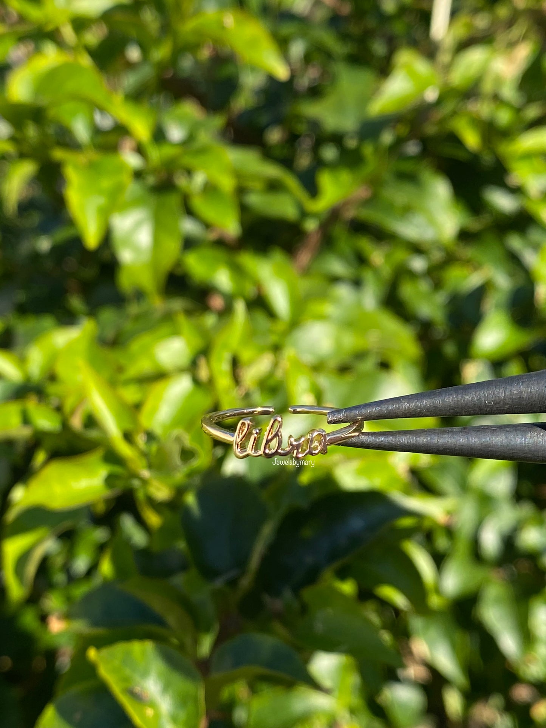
> Estimate the distance between the camera and the spot at (185, 595).
(1) 3.0 inches
(2) 6.2 inches
2
> What's the as-the-crow-flies distance from the gold ring at (274, 433) to the spot at (215, 597)?
(1) 3.3 inches
(2) 2.0 inches
2
> Identify whichever of the spot at (347, 521) and the spot at (457, 397) lies farther from the camera.
(1) the spot at (347, 521)
(2) the spot at (457, 397)
1
> For this image, determine the depth of the gold ring at (274, 433).
(1) 4.6 inches
(2) 2.6 inches
(3) 8.1 inches
1
> How far is the spot at (457, 397) away from the spot at (185, 595)?
(1) 1.8 inches
(2) 2.9 inches
2
> From this vantage point, how far off is the spot at (215, 597)?
(1) 3.6 inches
(2) 6.2 inches
2
